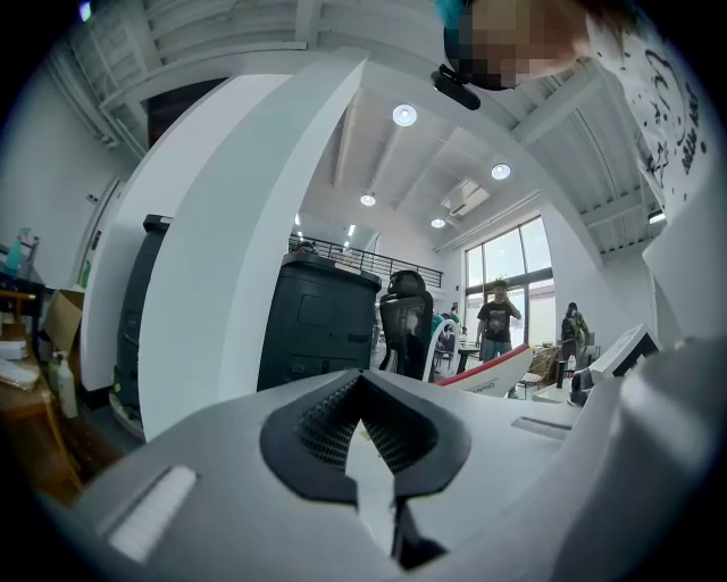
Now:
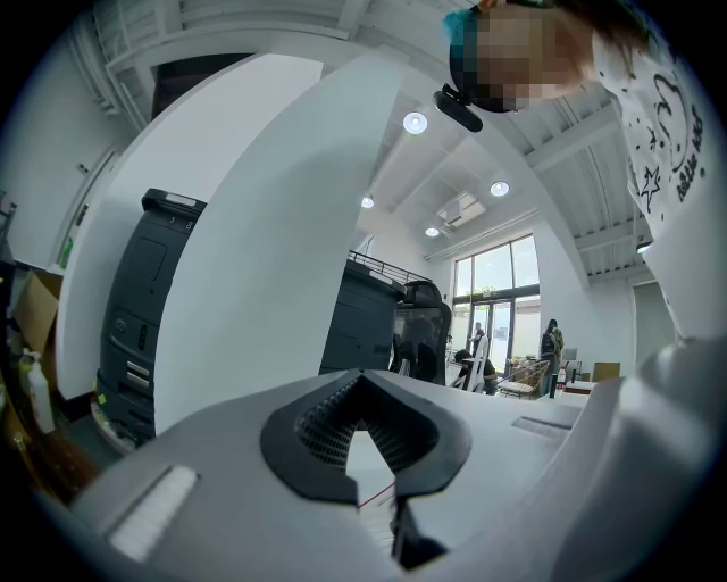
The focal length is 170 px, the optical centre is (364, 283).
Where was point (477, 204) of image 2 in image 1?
[481, 189]
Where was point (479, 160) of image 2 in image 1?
[477, 145]
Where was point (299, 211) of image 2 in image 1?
[219, 221]
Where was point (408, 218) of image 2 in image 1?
[412, 212]
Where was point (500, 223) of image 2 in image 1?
[506, 207]
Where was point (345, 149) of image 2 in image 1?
[260, 164]
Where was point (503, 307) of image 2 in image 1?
[517, 294]
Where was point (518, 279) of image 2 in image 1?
[530, 263]
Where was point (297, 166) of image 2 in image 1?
[222, 189]
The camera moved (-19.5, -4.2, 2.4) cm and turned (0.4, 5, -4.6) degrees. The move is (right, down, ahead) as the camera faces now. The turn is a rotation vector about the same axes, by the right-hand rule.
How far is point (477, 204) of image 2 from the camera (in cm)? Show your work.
Same point in image 1: (481, 189)
Lens distortion: too large to triangulate
Depth by eye ≈ 475.1 cm
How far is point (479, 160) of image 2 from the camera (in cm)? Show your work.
Same point in image 1: (477, 145)
Lens distortion: too large to triangulate
Depth by eye ≈ 362.8 cm
